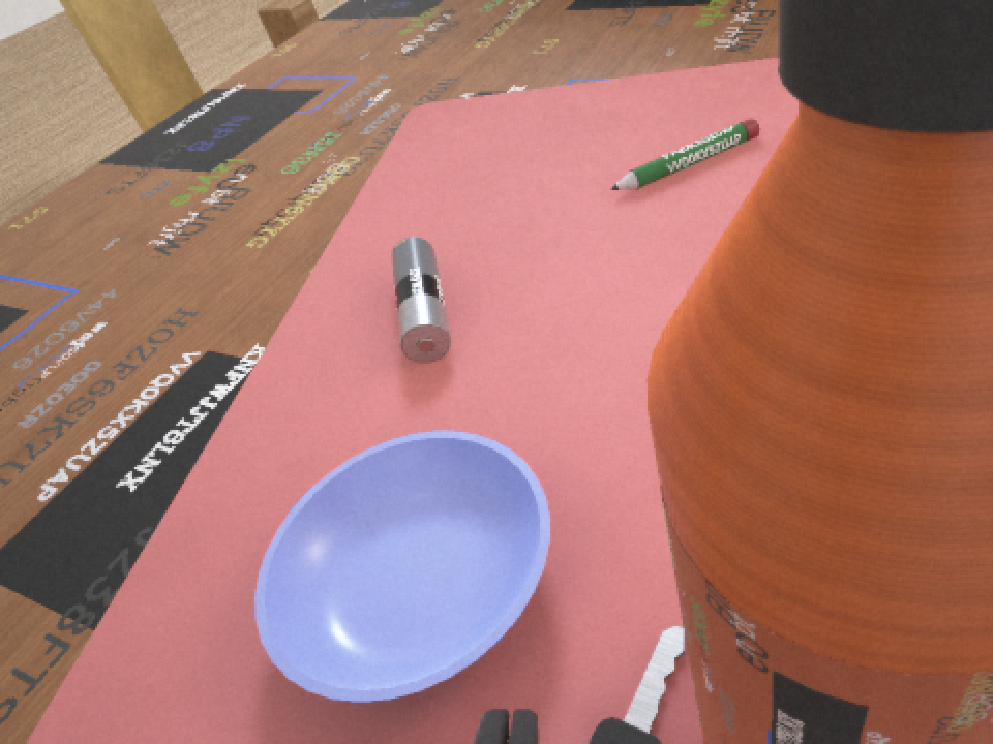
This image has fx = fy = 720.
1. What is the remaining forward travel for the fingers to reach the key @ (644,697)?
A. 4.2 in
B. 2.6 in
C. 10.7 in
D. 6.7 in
B.
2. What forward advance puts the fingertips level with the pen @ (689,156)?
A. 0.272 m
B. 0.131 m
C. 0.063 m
A.
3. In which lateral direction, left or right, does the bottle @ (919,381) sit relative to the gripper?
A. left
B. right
B.
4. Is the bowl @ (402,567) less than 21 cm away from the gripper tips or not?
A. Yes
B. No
A.
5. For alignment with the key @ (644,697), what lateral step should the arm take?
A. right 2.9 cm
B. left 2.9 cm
A.
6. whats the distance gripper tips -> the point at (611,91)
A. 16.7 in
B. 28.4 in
A.
